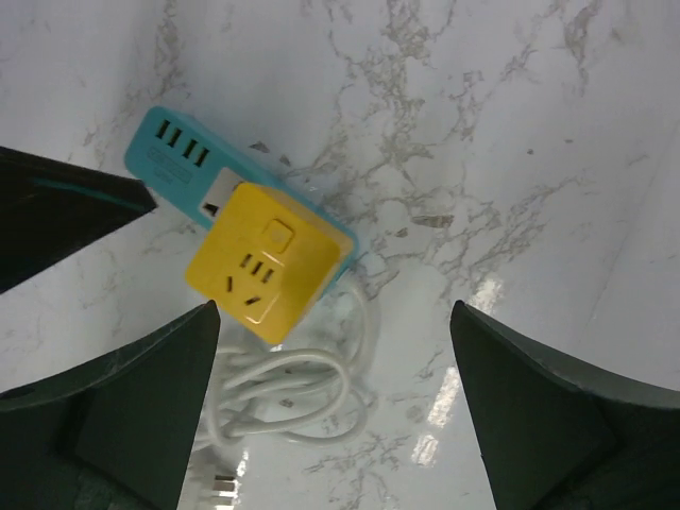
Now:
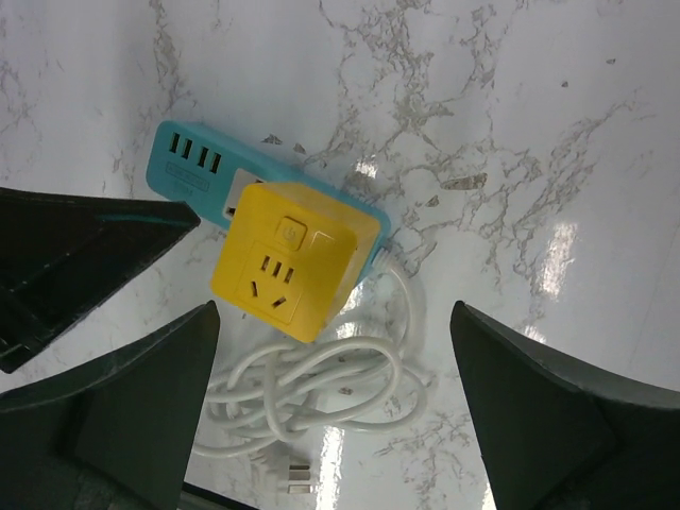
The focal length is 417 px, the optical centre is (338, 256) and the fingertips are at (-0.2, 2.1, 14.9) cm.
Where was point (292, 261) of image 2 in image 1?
[273, 262]
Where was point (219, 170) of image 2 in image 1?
[204, 165]
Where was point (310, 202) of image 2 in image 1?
[297, 210]
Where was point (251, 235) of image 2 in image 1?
[237, 231]
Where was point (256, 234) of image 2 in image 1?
[243, 230]
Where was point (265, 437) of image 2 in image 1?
[200, 440]
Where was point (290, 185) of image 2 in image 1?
[276, 191]
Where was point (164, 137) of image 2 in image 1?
[152, 121]
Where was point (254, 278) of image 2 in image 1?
[231, 274]
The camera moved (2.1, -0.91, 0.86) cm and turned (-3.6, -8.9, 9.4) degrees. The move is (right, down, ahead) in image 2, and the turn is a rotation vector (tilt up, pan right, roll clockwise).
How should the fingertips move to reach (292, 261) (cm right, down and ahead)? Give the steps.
In image 1: (273, 262)
Lens distortion: small
Corrected for the turn = (273, 262) rotated by (3.6, 8.9, -9.4) degrees = (338, 241)
Parallax in x = 338 − 292 = 46 px
Pixels from centre = 338 − 338 = 0 px
Depth = (focal length × move right − pixels from centre × move ahead) / parallax = (417 × 2.1 − 0 × 0.86) / 46 = (875.7 − 0) / 46 = 875.7 / 46 = 19.0 cm
Right of the camera = (x − centre x) × depth / focal length = (292 − 338) × 19.0 / 417 = -2.1 cm
Down from the camera = (y − centre y) × depth / focal length = (261 − 256) × 19.0 / 417 = 0.2 cm
Offset = (right, down, depth) − fingertips = (-2.1, 0.2, 19.0) − (-0.2, 2.1, 14.9) = (-1.9, -1.9, 4.1) cm
Would closing now pinch that exact spot? no
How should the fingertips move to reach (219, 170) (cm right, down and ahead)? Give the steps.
In image 1: (204, 165)
Lens distortion: small
Corrected for the turn = (204, 165) rotated by (3.6, 8.9, -9.4) degrees = (256, 159)
Parallax in x = 256 − 219 = 37 px
Pixels from centre = 256 − 338 = -82 px
Depth = (focal length × move right − pixels from centre × move ahead) / parallax = (417 × 2.1 − (-82) × 0.86) / 37 = (875.7 − (-70.52)) / 37 = 946.22 / 37 = 25.6 cm
Right of the camera = (x − centre x) × depth / focal length = (219 − 338) × 25.6 / 417 = -7.3 cm
Down from the camera = (y − centre y) × depth / focal length = (170 − 256) × 25.6 / 417 = -5.3 cm
Offset = (right, down, depth) − fingertips = (-7.3, -5.3, 25.6) − (-0.2, 2.1, 14.9) = (-7.1, -7.4, 10.7) cm
Would closing now pinch that exact spot? no
